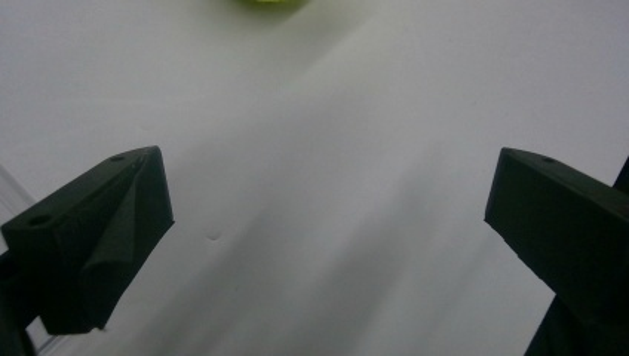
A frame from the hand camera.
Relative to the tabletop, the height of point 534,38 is 0 cm.
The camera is 12 cm above the tabletop.
